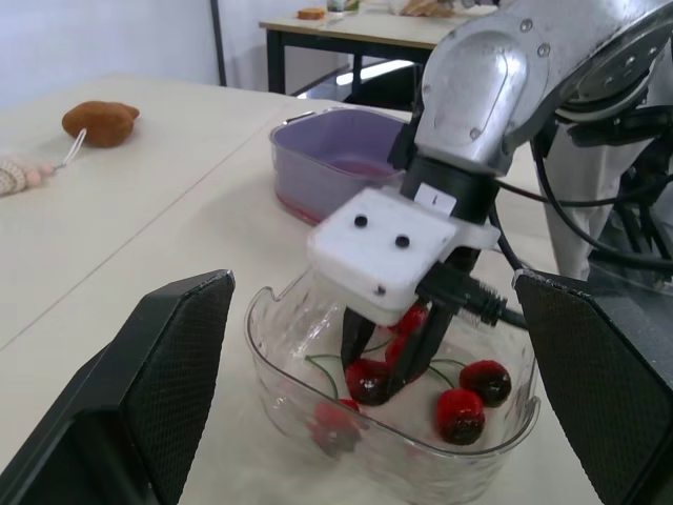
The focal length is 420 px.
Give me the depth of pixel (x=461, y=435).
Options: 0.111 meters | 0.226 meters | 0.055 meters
0.226 meters
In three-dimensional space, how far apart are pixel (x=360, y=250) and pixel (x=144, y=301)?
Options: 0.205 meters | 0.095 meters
0.095 meters
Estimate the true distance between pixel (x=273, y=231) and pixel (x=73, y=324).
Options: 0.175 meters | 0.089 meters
0.175 meters
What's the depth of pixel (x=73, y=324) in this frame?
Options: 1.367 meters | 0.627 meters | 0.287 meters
0.287 meters
